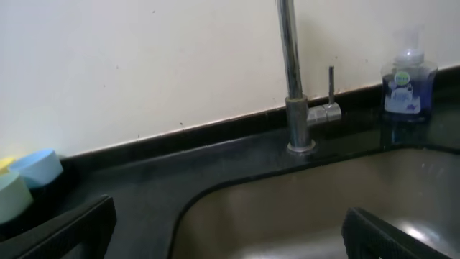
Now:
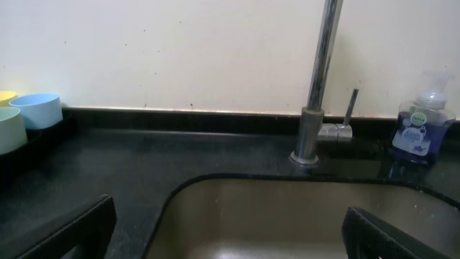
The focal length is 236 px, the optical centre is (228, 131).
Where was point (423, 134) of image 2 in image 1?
[411, 91]
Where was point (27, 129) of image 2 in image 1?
[31, 189]
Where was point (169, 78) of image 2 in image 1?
[153, 105]
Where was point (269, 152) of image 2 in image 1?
[266, 150]
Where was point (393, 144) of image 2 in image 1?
[386, 109]
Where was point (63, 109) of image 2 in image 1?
[61, 161]
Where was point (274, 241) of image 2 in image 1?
[295, 235]
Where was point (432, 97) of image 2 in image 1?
[409, 54]
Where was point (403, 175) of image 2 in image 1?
[403, 137]
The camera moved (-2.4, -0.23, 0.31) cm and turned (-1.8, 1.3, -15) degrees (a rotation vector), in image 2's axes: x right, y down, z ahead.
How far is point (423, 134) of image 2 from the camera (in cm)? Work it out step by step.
In image 1: (411, 91)
Lens distortion: small
With the camera's turn undone = (411, 91) rotated by (1.8, -1.3, 15) degrees = (408, 132)
Disparity in x = 408 - 423 = -15 px
Pixels from centre = 408 - 228 = 180 px
Depth = (focal length · move right - pixels from centre · move ahead) / disparity = (236 · (-2.4) - 180 · 0.31) / (-15) = (-566.4 - 55.8) / (-15) = -622.2 / (-15) = 41.5 cm
